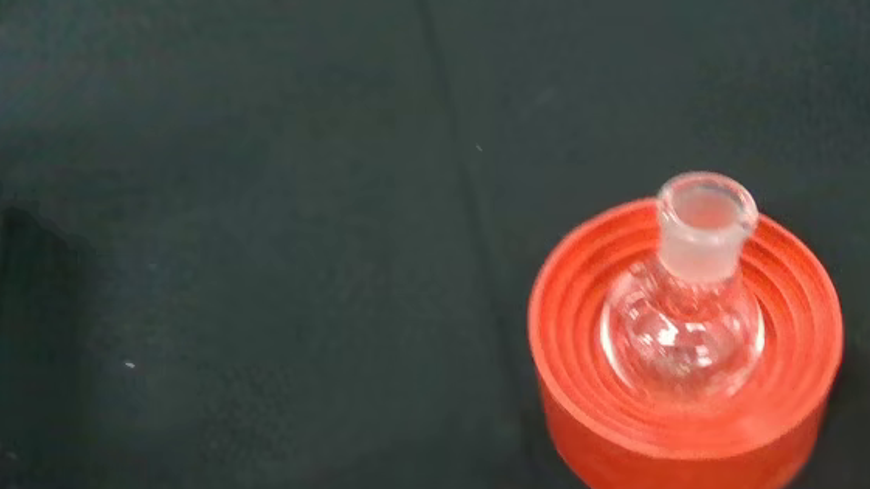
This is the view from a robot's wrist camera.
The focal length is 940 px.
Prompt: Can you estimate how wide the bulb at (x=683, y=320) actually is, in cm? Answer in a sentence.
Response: My estimate is 4.4 cm.

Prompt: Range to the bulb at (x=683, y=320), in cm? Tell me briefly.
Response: Depth: 28.2 cm.

